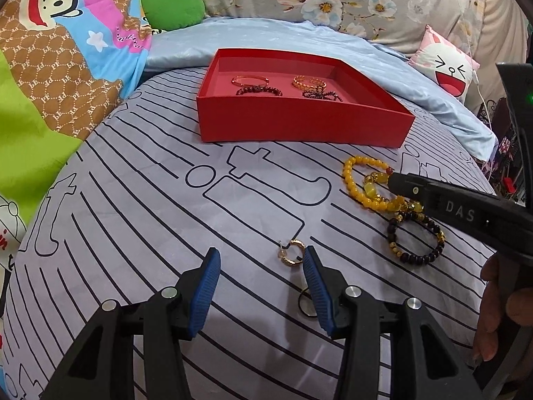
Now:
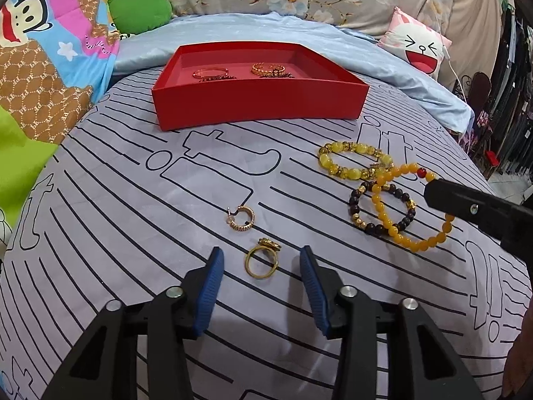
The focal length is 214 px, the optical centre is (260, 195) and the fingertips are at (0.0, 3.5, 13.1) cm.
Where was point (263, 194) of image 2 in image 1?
[314, 227]
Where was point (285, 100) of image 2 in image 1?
[336, 124]
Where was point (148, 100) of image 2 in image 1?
[184, 103]
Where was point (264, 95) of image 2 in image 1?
[316, 117]
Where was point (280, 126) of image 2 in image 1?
[327, 150]
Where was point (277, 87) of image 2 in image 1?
[327, 110]
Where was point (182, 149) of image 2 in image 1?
[226, 166]
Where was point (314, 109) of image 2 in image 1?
[361, 135]
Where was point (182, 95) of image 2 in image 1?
[228, 107]
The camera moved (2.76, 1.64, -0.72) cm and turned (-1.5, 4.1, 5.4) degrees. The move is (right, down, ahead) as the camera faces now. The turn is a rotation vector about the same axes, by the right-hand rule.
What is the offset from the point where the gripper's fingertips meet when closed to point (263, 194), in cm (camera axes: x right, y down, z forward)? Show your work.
Same point in image 1: (314, 227)
Lens distortion: small
Corrected for the turn = (314, 227) rotated by (1.5, -4.1, -5.4) degrees = (300, 216)
Parallax in x = 300 - 263 = 37 px
Pixels from centre = 300 - 260 = 40 px
Depth = (focal length * move right - pixels from centre * move ahead) / parallax = (214 * 2.76 - 40 * (-0.72)) / 37 = (590.64 - (-28.8)) / 37 = 619.44 / 37 = 16.7 cm
Right of the camera = (x - centre x) * depth / focal length = (263 - 260) * 16.7 / 214 = 0.2 cm
Down from the camera = (y - centre y) * depth / focal length = (194 - 195) * 16.7 / 214 = -0.1 cm
Offset = (right, down, depth) - fingertips = (0.2, -0.1, 16.7) - (0.0, 3.5, 13.1) = (0.2, -3.6, 3.6) cm
Is that point where the fingertips would close? no
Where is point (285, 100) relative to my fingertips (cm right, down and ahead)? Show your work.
Same point in image 1: (336, 124)
Lens distortion: too large to triangulate
Depth by eye: about 20.6 cm
Right of the camera: about 2.6 cm
Down from the camera: about -9.9 cm
Offset = (right, down, depth) - fingertips = (2.6, -9.9, 20.6) - (0.0, 3.5, 13.1) = (2.6, -13.4, 7.5) cm
Is that point where the fingertips would close? no
